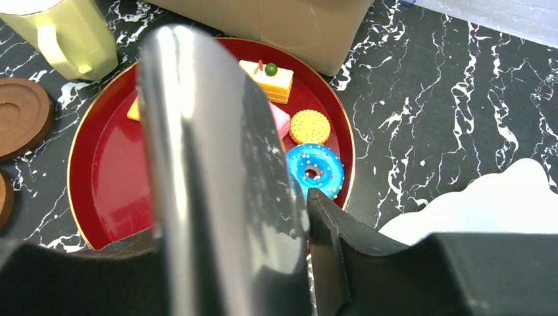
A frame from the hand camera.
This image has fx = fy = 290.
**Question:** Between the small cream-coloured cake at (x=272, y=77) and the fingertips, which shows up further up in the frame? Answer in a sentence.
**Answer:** In the frame, the small cream-coloured cake at (x=272, y=77) appears further up.

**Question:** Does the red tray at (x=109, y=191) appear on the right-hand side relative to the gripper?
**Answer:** Nope.

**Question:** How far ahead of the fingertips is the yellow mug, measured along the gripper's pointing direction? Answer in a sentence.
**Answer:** The fingertips would come level with the yellow mug after a forward move of 7.8 inches.

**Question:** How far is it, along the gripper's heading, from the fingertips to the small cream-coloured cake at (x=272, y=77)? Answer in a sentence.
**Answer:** Along the gripper's pointing direction, the small cream-coloured cake at (x=272, y=77) lies ahead of the fingertips by 7.8 inches.

